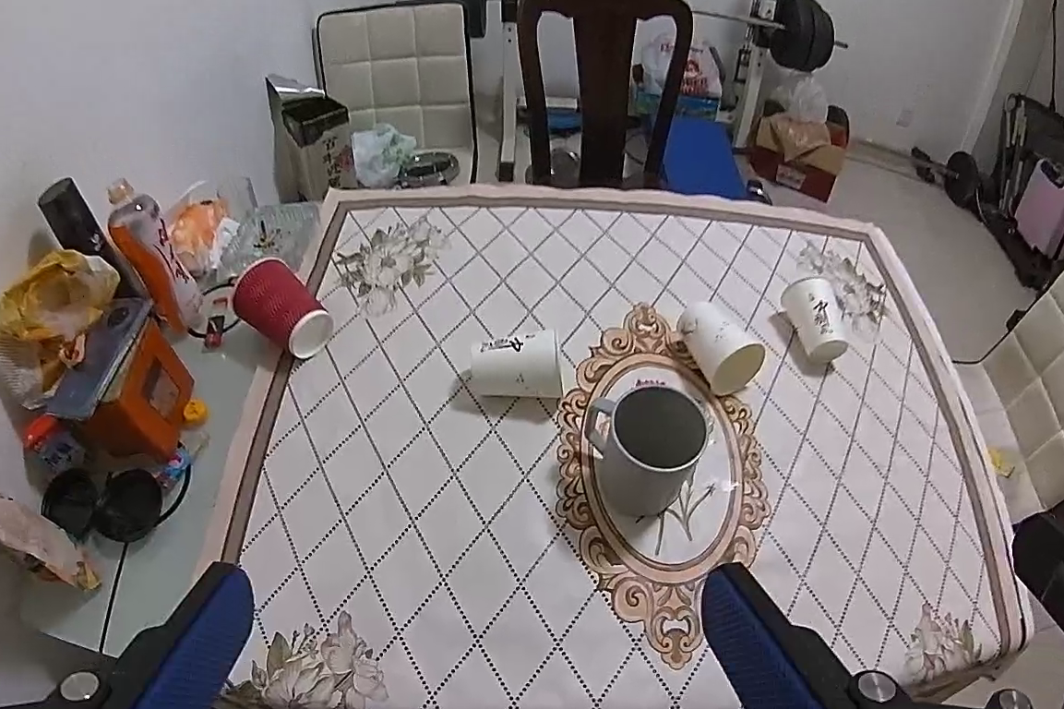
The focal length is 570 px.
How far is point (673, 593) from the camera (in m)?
0.457
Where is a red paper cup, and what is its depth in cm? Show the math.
Location: (272, 299)
Edges: (260, 332), (305, 286)
Apparent size = sqrt((305 - 260)^2 + (332 - 286)^2) = 64 px
Physical size: about 7.2 cm
Depth = focal length * physical size / apparent size = 570 * 7.2 / 64 = 64.1 cm
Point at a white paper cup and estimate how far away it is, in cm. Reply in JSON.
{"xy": [728, 354], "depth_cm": 52.3}
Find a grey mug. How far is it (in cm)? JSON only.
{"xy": [651, 445], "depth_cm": 46.6}
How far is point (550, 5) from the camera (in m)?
1.033
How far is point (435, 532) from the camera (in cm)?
50.6
